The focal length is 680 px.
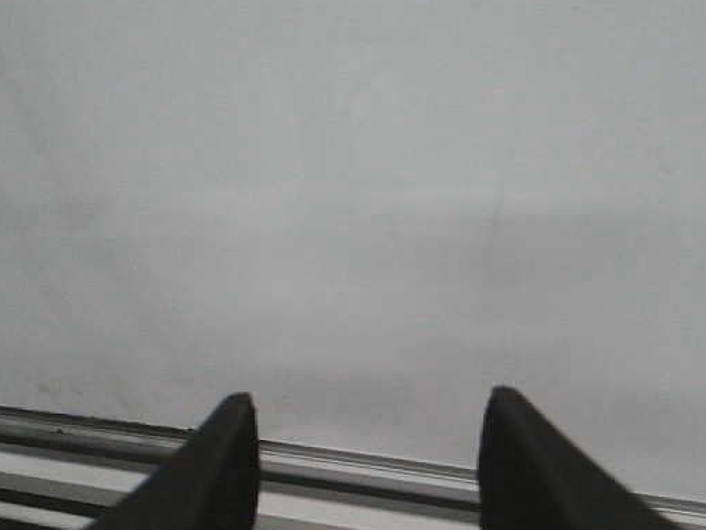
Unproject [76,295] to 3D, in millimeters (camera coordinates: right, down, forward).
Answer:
(-123, 14, 309)

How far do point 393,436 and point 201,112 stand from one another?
16.3 cm

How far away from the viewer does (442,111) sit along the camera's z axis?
0.684 ft

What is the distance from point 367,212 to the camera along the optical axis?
0.780ft

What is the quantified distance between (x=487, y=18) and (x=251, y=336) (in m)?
0.165

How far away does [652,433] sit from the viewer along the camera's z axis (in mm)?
259

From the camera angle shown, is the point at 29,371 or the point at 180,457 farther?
the point at 29,371

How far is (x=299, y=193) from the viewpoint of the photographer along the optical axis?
24.1 centimetres

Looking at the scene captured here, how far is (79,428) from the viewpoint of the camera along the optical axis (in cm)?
37.0

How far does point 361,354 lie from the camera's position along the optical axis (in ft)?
0.916

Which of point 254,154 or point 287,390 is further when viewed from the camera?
point 287,390

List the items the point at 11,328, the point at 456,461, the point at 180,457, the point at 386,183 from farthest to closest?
the point at 11,328
the point at 456,461
the point at 386,183
the point at 180,457

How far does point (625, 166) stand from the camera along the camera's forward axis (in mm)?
201

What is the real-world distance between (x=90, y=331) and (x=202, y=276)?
78mm

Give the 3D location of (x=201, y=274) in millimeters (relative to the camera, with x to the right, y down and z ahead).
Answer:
(-62, 4, 279)

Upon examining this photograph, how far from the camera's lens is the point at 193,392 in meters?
0.327

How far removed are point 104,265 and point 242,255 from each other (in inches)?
2.64

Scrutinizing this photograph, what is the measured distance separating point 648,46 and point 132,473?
34.9cm

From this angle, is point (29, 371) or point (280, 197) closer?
point (280, 197)

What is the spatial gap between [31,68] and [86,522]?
1.032ft

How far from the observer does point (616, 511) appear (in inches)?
2.97

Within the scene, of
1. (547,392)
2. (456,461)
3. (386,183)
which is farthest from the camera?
(456,461)

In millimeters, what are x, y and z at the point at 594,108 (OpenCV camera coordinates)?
(70, -45, 194)
